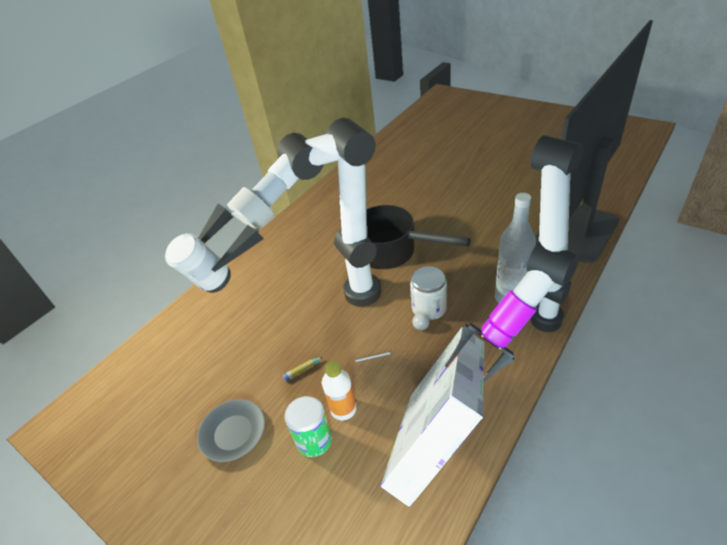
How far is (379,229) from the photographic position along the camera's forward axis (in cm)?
146.3

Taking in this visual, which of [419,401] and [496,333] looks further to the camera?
[419,401]

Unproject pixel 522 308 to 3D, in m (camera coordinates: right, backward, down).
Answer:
(0.245, -0.762, 0.055)

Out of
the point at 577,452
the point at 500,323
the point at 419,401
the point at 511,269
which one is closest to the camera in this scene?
the point at 500,323

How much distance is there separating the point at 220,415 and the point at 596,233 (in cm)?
106.4

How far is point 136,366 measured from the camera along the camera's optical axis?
1.209m

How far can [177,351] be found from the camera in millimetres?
1228

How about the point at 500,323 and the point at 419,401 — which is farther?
the point at 419,401

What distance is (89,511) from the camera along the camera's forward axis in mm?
960

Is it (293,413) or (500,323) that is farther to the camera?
(293,413)

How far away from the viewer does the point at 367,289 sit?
1253 mm

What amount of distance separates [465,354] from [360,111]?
6.753 ft

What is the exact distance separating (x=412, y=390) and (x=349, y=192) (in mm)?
447

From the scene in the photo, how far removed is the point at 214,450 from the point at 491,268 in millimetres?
801

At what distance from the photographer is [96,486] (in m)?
0.996

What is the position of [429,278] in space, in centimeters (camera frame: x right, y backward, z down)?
(15.4, -115.7, 1.4)

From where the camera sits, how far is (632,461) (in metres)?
1.642

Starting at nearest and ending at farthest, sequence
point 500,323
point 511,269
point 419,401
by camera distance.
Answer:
1. point 500,323
2. point 419,401
3. point 511,269

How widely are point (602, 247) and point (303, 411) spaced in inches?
35.04

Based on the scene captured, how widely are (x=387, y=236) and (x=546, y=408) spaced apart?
92.7cm

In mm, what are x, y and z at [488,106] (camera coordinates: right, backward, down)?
(495, -1961, -657)

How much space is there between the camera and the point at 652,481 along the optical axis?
159.0cm

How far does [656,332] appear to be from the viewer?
199.6 cm
